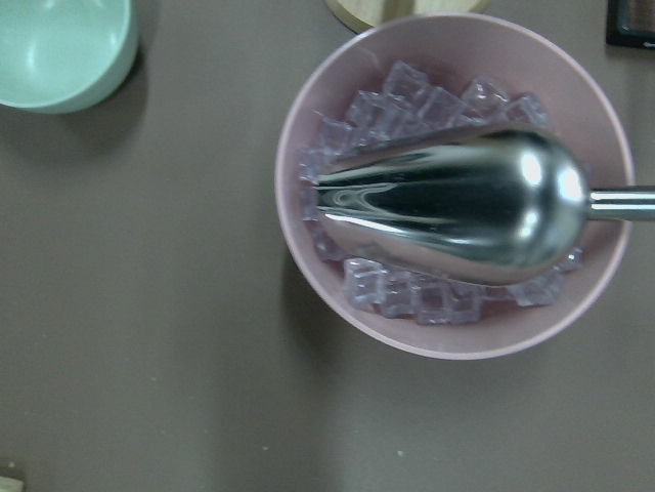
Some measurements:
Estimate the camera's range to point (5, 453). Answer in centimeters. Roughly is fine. 36 centimeters
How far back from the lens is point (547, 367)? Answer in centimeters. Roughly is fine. 35 centimeters
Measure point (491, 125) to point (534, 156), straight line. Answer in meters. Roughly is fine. 0.03 meters
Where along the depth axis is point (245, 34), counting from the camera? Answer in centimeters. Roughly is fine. 39 centimeters
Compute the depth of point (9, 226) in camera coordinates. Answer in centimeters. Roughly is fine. 38 centimeters
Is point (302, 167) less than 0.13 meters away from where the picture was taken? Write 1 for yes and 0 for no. 0
